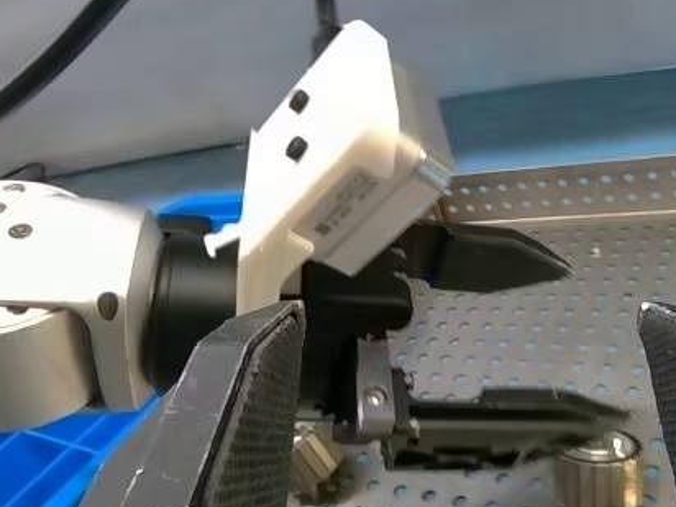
**depth of the surface at (63, 242)
Give it in mm. Write numbers in words.**
One hundred sixty-seven millimetres.

**depth of the surface at (496, 258)
Give it in mm. Write numbers in words.**
Two hundred twenty-five millimetres.

**depth of the surface at (287, 263)
Give it in mm. Write numbers in words.**
One hundred fifty-three millimetres.

**depth of the surface at (255, 506)
Give it in mm. Write numbers in words.**
Seventy-five millimetres.

**depth of the surface at (466, 356)
Give it in mm. Write numbers in words.**
Three hundred forty-nine millimetres.

**depth of the surface at (465, 207)
Give it in mm. Write numbers in words.**
Four hundred ninety-three millimetres.

**what is distance of the surface at (345, 53) to the camera
Give it in mm. Write numbers in words.**
One hundred fifty millimetres.

